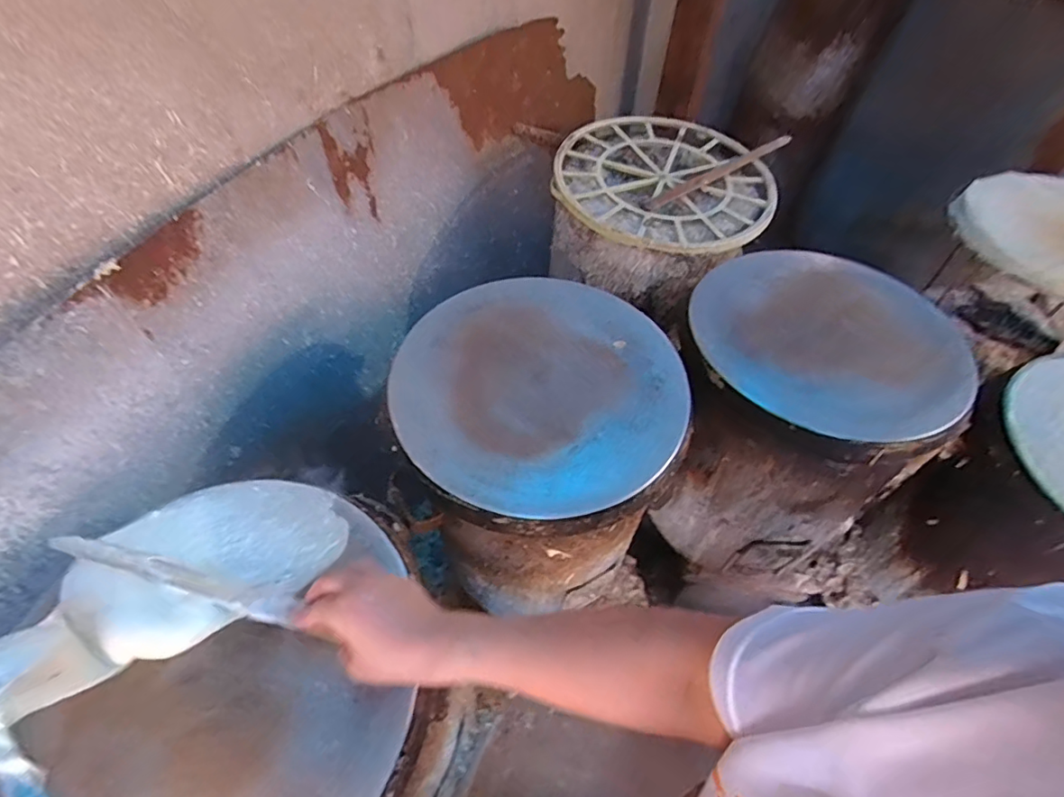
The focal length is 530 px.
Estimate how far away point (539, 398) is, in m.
0.65
